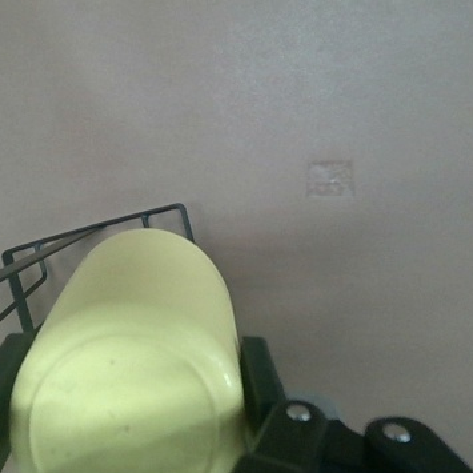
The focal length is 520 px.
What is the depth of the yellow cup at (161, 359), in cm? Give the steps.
True size ≈ 5.0 cm
Opposite edges: (25, 359), (237, 359)
Apparent size = 237 - 25 = 212 px
Distance = focal length · true size / apparent size = 520 · 5.0 / 212 = 12.3 cm
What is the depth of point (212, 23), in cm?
33.7
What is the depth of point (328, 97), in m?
0.328
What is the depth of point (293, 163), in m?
0.333
